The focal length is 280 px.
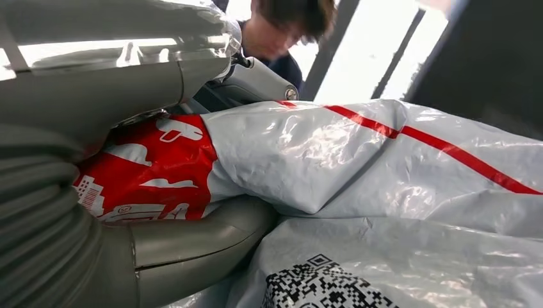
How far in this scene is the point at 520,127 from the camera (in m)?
0.19

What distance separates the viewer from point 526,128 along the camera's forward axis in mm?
186
